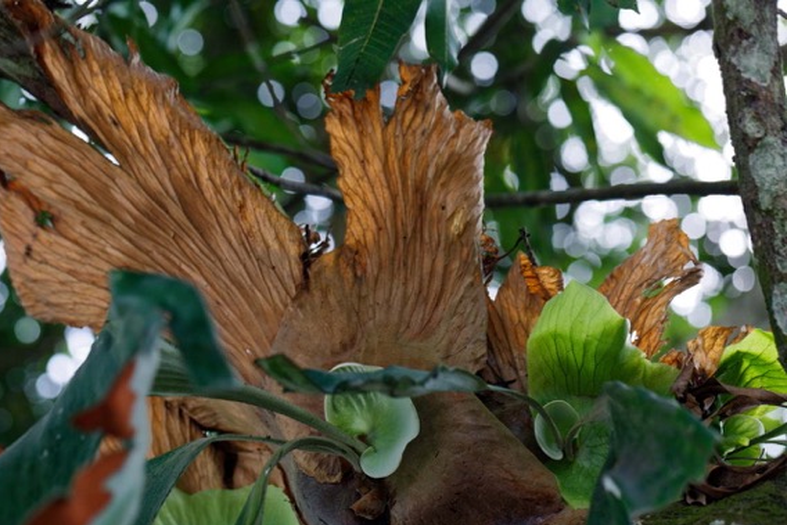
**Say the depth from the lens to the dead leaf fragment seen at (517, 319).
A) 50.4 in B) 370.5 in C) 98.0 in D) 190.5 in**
A

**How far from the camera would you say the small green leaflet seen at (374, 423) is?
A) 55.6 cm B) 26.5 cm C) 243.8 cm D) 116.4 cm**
D

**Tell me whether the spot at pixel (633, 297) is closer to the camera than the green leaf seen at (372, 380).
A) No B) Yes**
A

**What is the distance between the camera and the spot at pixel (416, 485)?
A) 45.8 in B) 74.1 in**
A

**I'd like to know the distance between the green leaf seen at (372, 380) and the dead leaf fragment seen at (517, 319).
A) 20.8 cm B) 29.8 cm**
B

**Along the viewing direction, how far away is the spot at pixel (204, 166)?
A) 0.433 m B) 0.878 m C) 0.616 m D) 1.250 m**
D

